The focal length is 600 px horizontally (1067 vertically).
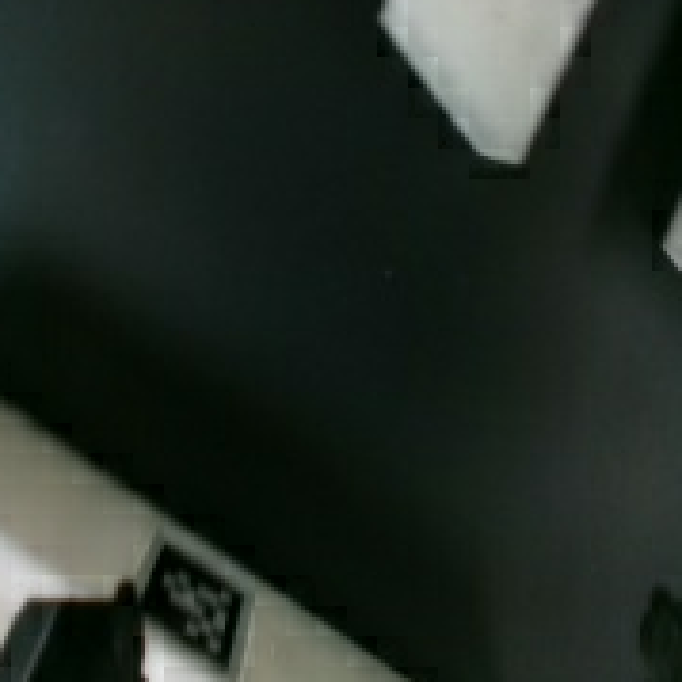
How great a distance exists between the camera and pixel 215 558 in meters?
0.15

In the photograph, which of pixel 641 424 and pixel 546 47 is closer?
pixel 546 47

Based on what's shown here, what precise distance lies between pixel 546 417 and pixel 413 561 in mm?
39

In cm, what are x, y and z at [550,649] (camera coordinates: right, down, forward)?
(5.3, 4.4, 15.4)

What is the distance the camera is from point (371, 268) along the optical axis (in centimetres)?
14.3

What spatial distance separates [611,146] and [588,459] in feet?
0.14

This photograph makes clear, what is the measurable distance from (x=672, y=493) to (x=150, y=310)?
13.0 centimetres

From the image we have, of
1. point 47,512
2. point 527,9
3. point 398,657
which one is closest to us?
point 527,9

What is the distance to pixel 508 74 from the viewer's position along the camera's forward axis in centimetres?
10.9

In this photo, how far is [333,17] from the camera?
13.6cm

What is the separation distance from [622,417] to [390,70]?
0.243 ft

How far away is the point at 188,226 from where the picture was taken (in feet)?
0.46

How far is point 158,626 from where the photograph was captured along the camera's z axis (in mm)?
123

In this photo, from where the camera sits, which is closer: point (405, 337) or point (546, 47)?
point (546, 47)

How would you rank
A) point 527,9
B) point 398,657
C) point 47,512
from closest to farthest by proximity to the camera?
point 527,9 < point 47,512 < point 398,657

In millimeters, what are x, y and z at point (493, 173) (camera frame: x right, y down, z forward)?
(36, -22, 140)

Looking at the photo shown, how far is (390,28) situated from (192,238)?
0.05 metres

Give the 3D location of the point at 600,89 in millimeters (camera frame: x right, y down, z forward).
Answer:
(60, -33, 138)

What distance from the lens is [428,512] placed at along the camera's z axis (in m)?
0.15

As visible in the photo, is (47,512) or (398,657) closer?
(47,512)

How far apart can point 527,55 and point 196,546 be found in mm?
97

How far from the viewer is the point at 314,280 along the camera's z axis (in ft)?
0.47

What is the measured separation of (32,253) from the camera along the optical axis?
14.2cm
